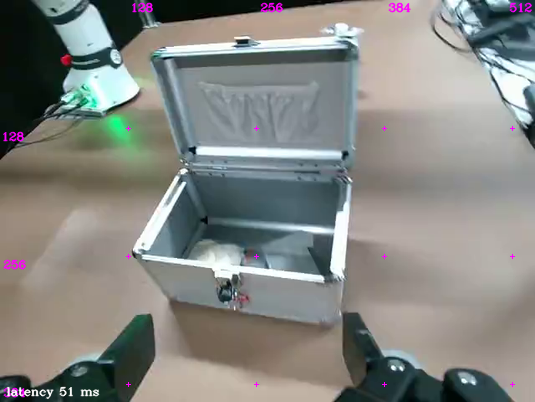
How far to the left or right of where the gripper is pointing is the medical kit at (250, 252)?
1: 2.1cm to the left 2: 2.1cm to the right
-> 1: 2.1cm to the left
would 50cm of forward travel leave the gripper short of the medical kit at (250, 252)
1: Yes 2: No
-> 2: No
